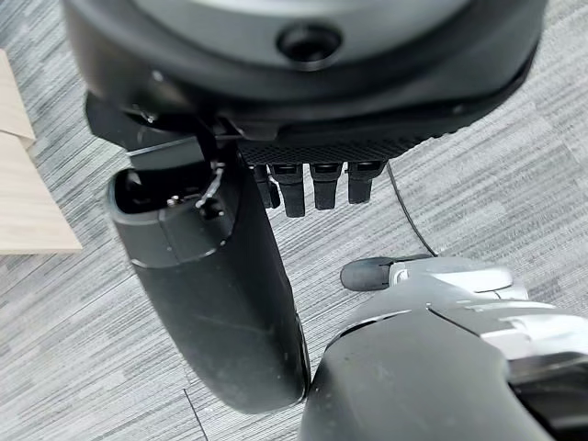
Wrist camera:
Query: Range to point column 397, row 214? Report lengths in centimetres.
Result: 56.7 cm
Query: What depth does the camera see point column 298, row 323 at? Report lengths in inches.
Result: 3.5 in
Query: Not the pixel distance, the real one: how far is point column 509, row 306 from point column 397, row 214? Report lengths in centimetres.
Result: 50.0 cm
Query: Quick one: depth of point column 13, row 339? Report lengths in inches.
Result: 31.9 in
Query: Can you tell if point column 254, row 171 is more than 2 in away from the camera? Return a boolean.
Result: true
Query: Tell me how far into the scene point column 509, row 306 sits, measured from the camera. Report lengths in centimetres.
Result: 9.1 cm
